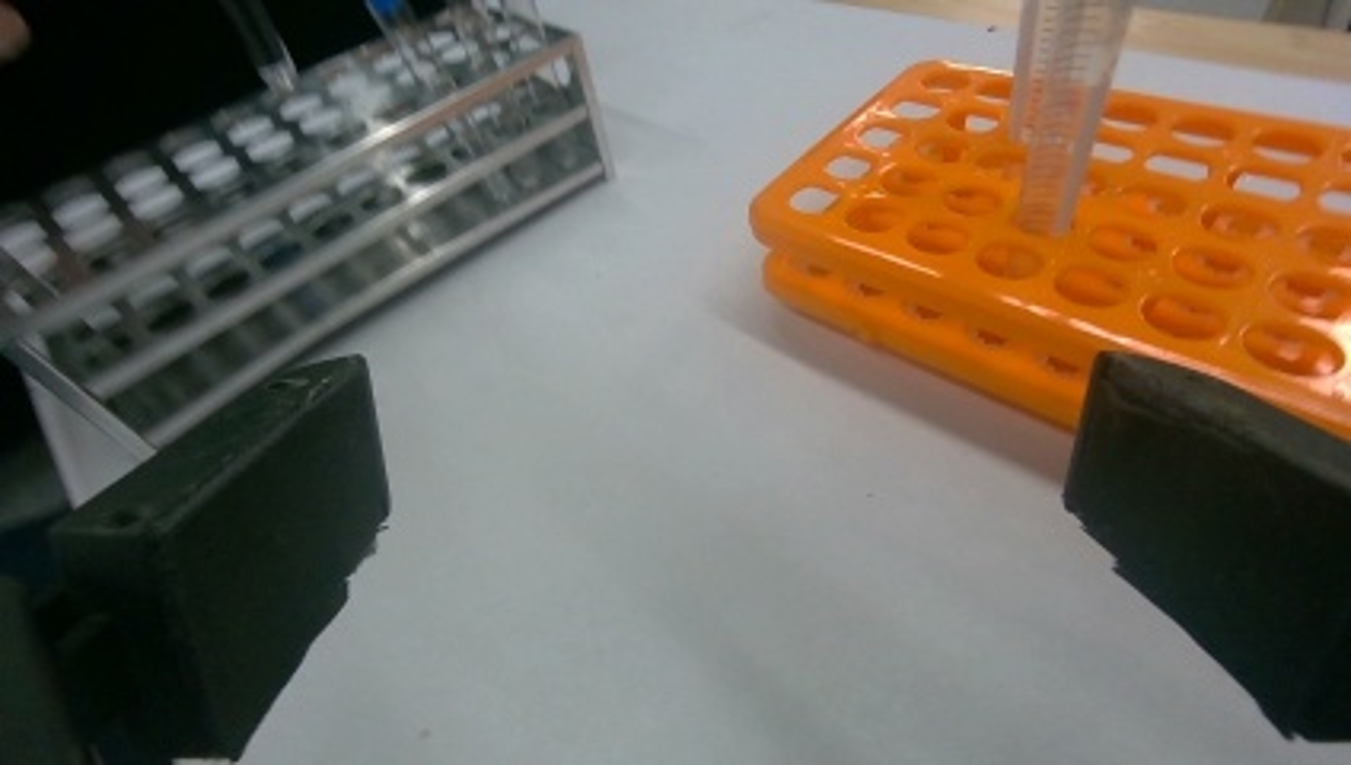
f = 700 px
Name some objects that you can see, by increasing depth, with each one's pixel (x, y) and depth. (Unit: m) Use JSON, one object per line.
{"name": "clear plastic tube", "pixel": [1069, 52], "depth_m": 0.173}
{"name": "orange test tube rack", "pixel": [1209, 240], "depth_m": 0.191}
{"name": "metal test tube rack", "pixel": [154, 285], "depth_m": 0.274}

